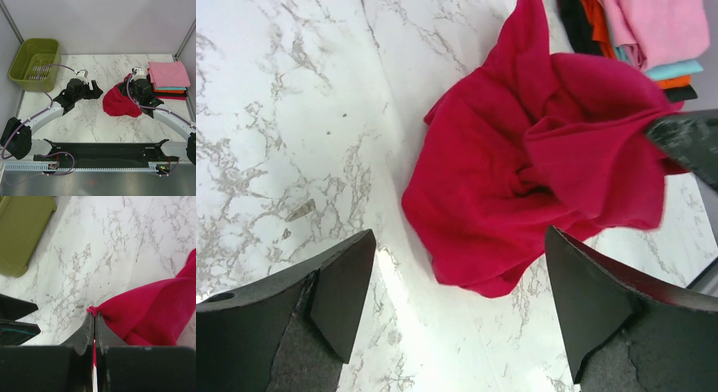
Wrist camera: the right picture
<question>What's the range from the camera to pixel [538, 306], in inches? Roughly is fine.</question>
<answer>14 inches</answer>
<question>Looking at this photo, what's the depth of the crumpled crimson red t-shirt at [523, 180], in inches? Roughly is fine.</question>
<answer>10 inches</answer>
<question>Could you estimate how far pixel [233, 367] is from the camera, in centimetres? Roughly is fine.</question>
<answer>6 centimetres</answer>
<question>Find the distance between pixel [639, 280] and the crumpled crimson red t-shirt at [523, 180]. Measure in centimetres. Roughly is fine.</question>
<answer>16 centimetres</answer>
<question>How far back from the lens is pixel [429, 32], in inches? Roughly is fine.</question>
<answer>14 inches</answer>
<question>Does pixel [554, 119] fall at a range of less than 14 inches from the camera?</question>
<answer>yes</answer>
